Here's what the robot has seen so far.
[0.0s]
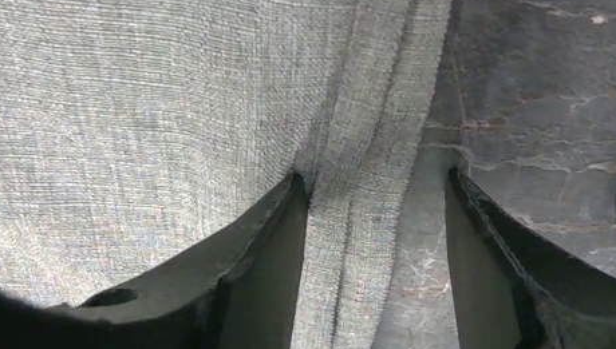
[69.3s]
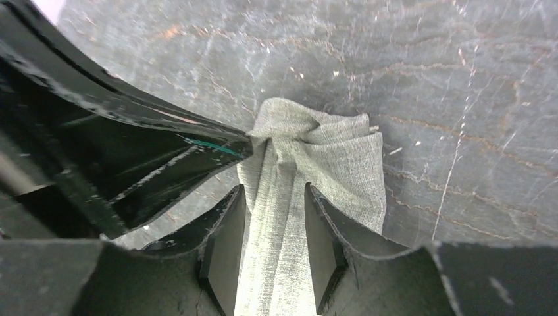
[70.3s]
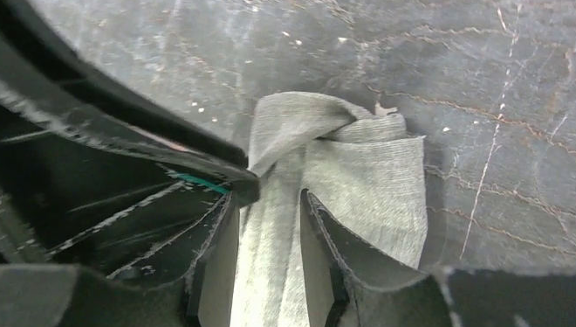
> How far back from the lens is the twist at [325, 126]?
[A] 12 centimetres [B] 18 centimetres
[B] 18 centimetres
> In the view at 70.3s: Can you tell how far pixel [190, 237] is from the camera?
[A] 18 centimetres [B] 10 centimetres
[B] 10 centimetres
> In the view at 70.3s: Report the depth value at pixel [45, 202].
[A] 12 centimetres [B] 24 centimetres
[A] 12 centimetres
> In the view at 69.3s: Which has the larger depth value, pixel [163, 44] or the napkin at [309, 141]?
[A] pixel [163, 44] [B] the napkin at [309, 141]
[A] pixel [163, 44]
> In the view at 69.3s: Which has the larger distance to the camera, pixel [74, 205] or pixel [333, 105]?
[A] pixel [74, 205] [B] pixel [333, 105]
[B] pixel [333, 105]
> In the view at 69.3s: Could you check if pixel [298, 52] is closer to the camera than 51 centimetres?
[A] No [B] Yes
[B] Yes
